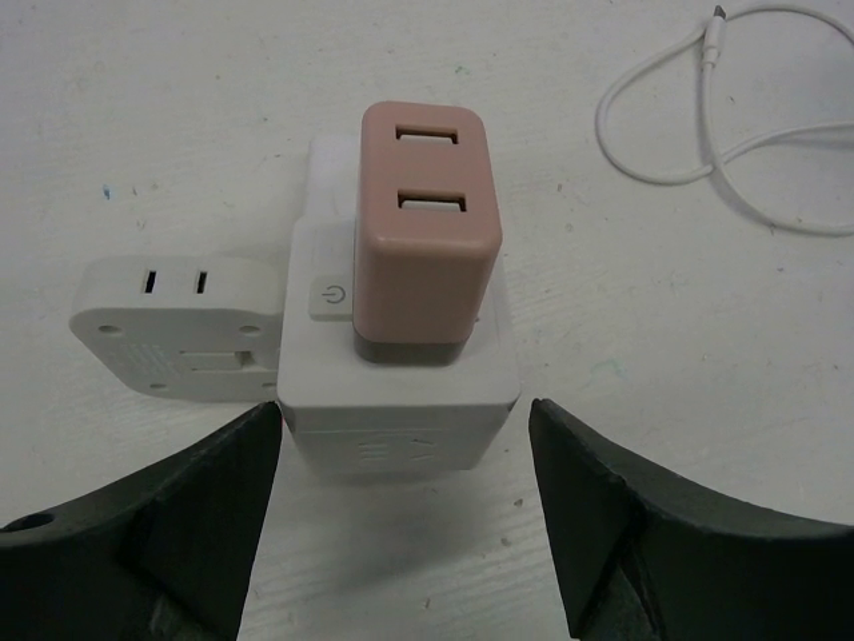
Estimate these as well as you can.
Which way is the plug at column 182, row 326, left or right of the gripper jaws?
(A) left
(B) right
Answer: A
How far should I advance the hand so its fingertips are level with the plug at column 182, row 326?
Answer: 13 mm
